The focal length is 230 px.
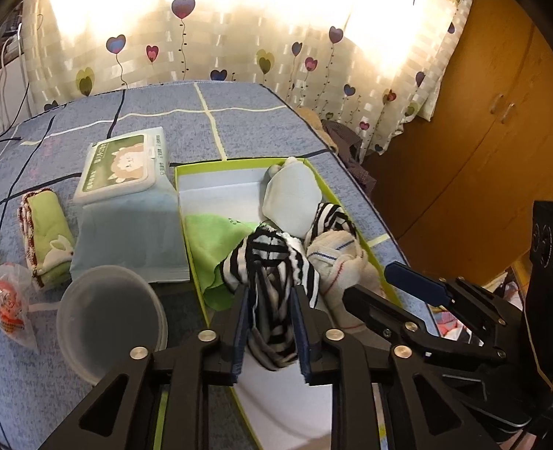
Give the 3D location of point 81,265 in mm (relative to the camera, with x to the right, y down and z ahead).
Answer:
(-135, 26, 111)

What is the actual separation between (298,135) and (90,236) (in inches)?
12.80

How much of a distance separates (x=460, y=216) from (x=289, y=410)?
2.914 ft

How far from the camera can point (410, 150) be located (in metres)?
0.796

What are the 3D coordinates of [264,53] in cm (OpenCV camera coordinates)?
(-2.8, -47.4, 49.3)

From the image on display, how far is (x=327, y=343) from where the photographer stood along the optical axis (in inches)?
2.88

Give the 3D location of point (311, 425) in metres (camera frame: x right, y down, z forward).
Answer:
(0.028, 0.150, 0.120)

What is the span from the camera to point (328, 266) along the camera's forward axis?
0.519ft

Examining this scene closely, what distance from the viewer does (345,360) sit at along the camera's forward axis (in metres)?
0.063

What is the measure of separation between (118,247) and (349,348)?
0.466 ft

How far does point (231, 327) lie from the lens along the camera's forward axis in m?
0.081

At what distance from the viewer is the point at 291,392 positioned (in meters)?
0.135

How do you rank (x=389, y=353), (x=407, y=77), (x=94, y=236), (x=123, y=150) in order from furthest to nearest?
(x=407, y=77) → (x=123, y=150) → (x=94, y=236) → (x=389, y=353)

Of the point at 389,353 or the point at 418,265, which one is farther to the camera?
the point at 418,265

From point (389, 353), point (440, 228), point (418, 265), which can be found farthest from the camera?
point (418, 265)

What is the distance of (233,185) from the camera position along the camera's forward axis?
0.245 metres

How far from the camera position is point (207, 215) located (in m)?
0.198

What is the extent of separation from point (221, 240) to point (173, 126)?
0.759 ft

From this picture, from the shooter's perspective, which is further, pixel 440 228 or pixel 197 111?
pixel 440 228

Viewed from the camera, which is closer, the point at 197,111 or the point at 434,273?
the point at 197,111

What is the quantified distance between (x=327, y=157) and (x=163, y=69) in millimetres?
481

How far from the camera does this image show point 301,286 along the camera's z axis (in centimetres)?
11.5

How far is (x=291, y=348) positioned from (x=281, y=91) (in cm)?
67.4
